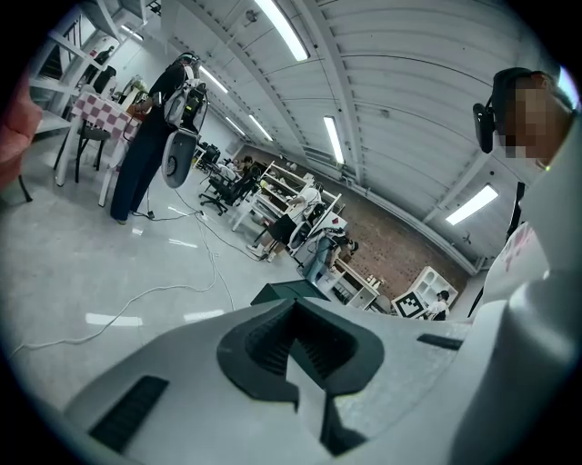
How far are the spot at 186,304 and the spot at 295,168 from each other (metres)?

4.65 m

Say which is more distant from the camera: the spot at 208,210 or the spot at 349,185.

the spot at 349,185

Which has the lower depth value, the spot at 392,273 or the spot at 295,168?

the spot at 392,273

depth from camera for the spot at 231,138
In metres, please.

5.25 m

Say the depth of the spot at 186,304. In metres, please.

0.75 m

What's the z-distance of the spot at 306,109 from the camera (metres)?

2.54 m

